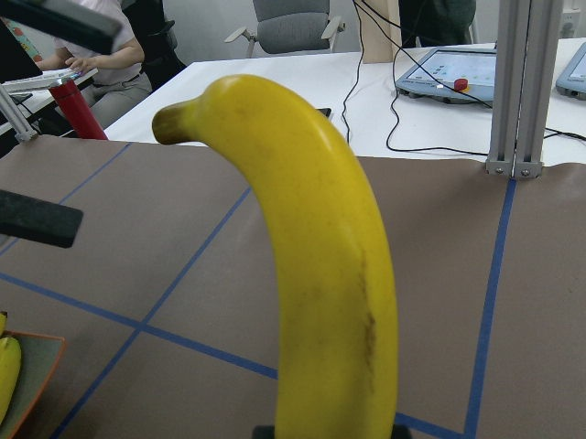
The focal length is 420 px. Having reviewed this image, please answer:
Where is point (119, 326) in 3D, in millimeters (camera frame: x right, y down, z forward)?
(-232, 145, 564)

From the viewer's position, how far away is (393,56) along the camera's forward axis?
121.3cm

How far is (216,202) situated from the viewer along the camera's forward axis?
72.0 centimetres

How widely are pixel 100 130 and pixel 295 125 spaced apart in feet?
3.86

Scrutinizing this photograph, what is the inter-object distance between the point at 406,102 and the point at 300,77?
408 millimetres

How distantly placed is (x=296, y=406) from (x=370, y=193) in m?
0.06

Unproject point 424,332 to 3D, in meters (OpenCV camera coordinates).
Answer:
(0.139, 0.122, 0.449)

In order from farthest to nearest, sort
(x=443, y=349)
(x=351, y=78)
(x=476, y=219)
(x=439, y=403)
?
(x=351, y=78) > (x=476, y=219) > (x=443, y=349) > (x=439, y=403)

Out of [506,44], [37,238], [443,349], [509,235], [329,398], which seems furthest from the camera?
[509,235]

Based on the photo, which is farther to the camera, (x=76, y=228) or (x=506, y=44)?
(x=506, y=44)

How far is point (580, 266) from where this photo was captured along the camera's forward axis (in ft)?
1.51

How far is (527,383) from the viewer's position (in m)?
0.39

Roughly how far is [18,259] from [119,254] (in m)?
0.21

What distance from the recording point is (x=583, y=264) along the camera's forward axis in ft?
1.51

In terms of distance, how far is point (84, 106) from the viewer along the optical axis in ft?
3.59

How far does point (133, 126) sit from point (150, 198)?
655 mm

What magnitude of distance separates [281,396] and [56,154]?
1.13 metres

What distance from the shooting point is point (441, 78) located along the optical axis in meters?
1.03

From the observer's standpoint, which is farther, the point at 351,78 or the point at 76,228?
the point at 351,78

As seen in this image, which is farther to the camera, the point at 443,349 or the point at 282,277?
the point at 443,349

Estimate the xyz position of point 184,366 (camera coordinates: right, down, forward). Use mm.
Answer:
(-127, 173, 492)

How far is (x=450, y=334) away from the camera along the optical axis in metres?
0.44

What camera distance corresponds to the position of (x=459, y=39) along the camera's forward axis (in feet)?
4.61
